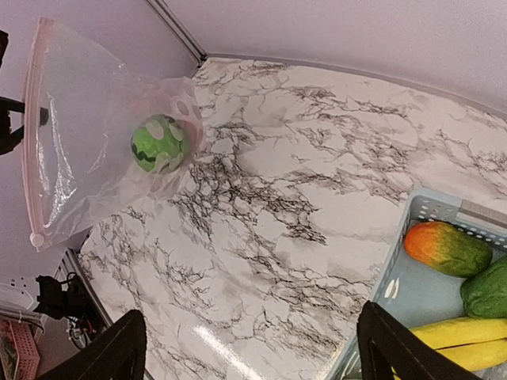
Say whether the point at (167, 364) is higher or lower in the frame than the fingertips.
Lower
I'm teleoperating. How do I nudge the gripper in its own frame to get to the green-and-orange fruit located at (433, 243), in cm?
21.9 centimetres to the right, 8.7 centimetres down, 14.8 centimetres forward
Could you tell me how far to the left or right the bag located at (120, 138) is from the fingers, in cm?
14.9 centimetres to the left
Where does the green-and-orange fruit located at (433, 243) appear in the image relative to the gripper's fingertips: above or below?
Above
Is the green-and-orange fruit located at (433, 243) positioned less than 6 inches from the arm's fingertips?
No
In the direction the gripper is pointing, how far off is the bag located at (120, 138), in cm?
About 23.1 centimetres
